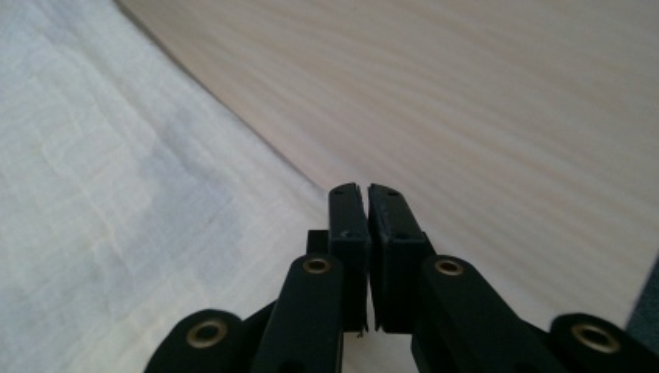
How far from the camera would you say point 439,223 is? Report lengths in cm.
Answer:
Roughly 15.0 centimeters from the viewpoint.
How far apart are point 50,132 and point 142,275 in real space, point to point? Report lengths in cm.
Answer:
approx 10.2 centimeters
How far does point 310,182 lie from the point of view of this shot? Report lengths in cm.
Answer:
16.1 centimeters from the camera.
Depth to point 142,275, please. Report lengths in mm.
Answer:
Approximately 137 millimeters.
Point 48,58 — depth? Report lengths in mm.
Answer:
Around 205 millimeters.
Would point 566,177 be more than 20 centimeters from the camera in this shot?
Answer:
nope
